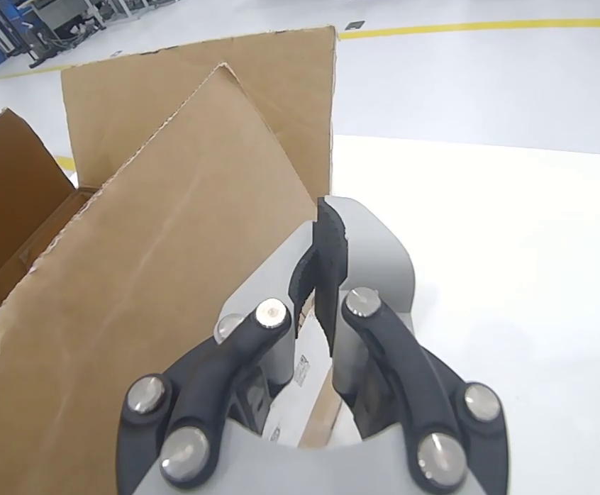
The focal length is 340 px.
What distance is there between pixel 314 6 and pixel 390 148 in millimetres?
2794

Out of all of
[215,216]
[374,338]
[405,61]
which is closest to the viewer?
[374,338]

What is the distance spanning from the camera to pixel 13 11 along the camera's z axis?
403.3 cm

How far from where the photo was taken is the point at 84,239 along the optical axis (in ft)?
0.337

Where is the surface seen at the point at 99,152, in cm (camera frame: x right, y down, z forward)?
(-19.3, -9.1, 32.8)

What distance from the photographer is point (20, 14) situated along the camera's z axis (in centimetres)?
407.7

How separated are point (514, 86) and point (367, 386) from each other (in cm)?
175.1

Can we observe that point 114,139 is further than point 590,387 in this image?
Yes

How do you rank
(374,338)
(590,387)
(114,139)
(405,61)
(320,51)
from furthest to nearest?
(405,61)
(114,139)
(590,387)
(320,51)
(374,338)

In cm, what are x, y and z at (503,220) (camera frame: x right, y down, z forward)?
(22.2, -2.8, 35.5)

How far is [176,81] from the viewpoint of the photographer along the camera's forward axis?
253mm

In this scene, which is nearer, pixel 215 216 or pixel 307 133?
pixel 215 216

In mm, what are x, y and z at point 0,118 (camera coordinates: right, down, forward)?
(-246, -105, 274)

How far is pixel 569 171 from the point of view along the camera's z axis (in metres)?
0.358

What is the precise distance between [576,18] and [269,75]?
88.34 inches

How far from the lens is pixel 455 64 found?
1.592 metres

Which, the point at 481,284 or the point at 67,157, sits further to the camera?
the point at 67,157

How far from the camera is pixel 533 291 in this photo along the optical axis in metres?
0.304

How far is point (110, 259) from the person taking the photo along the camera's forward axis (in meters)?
0.109

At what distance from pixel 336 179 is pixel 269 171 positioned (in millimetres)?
328

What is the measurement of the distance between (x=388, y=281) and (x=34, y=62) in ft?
19.858

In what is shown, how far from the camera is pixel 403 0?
2.211 m

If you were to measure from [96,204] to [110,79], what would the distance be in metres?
0.254
